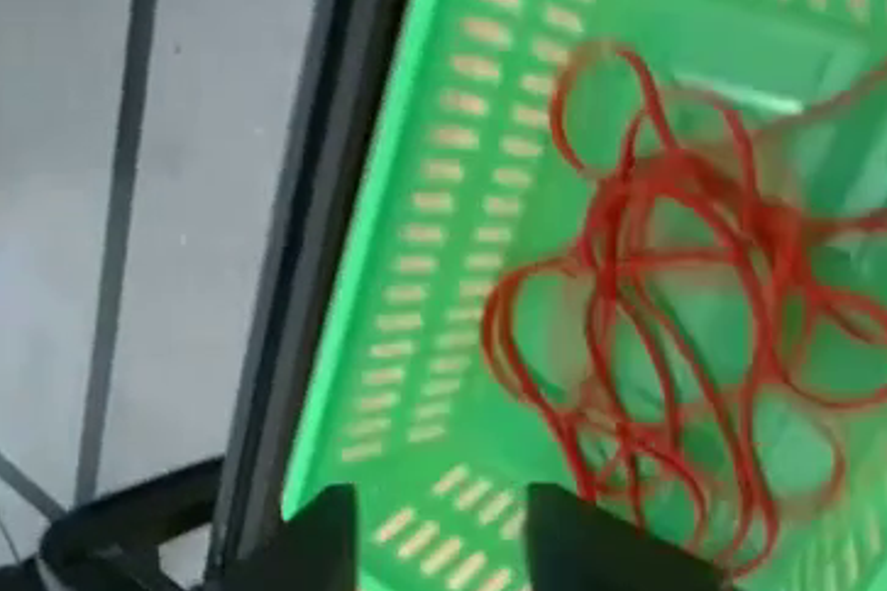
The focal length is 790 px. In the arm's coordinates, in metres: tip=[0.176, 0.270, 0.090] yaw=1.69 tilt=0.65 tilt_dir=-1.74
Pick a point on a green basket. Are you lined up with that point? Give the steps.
Green basket: at (758, 15)
Spot straight below the gripper: (661, 409)
Gap right in the picture ≈ 0.016 m
Gap up in the picture ≈ 0.082 m
Picture right, in the arm's axes = (cos(yaw), sin(yaw)) = (cos(1.69), sin(1.69)) = (-0.119, 0.993)
Picture up, in the arm's axes = (-sin(yaw), cos(yaw)) = (-0.993, -0.119)
Move = gap right × picture right + gap up × picture up = 0.016 × (-0.119, 0.993) + 0.082 × (-0.993, -0.119) = (-0.083, 0.006) m
Goal = tip + move = (0.176, 0.270) + (-0.083, 0.006) = (0.093, 0.276) m
Distance to move = √((-0.083)² + 0.006²) = 0.083 m
Lined up (within 0.02 m)? 0.083 ≥ 0.02, so no
